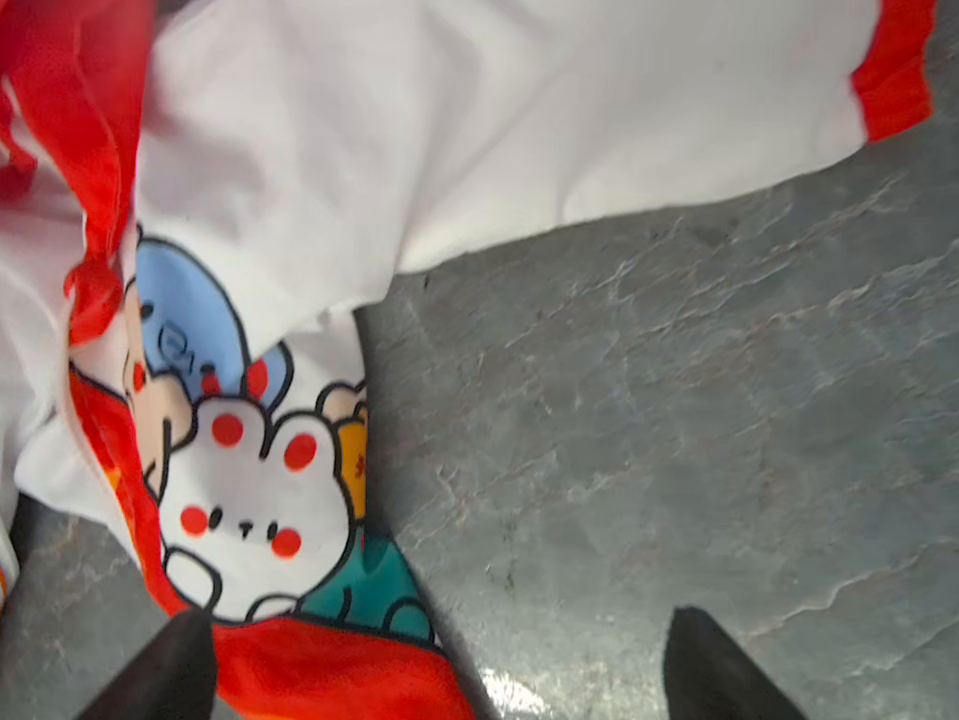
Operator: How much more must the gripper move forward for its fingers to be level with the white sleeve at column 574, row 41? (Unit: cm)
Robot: 16.8 cm along the approach axis.
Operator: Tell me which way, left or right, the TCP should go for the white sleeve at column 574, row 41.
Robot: Confirmed: right.
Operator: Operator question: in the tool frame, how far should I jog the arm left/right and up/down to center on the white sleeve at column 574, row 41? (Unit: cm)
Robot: You'd move 5.0 cm to the right and 6.0 cm up.
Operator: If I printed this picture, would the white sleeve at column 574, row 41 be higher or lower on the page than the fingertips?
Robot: The white sleeve at column 574, row 41 is higher in the picture.
